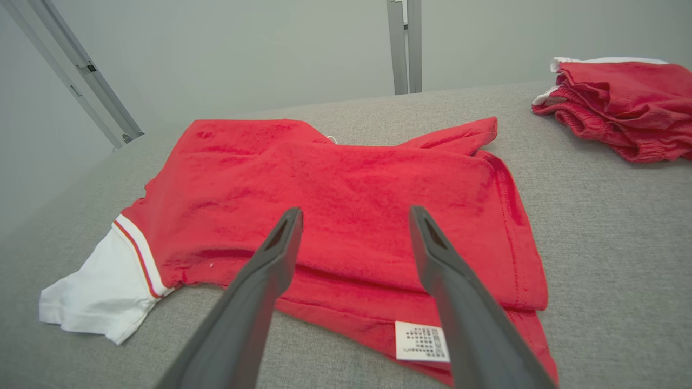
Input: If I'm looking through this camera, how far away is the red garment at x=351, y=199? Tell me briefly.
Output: About 0.223 m.
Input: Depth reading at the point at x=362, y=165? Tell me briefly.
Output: Somewhere near 0.234 m.
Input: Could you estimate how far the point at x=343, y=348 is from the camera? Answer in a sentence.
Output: The depth is 0.175 m.
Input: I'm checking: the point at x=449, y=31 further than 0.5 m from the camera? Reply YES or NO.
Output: YES.
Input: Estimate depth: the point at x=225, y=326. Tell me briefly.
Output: Somewhere near 0.060 m.
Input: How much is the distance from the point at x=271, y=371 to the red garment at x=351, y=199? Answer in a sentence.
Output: My estimate is 0.135 m.
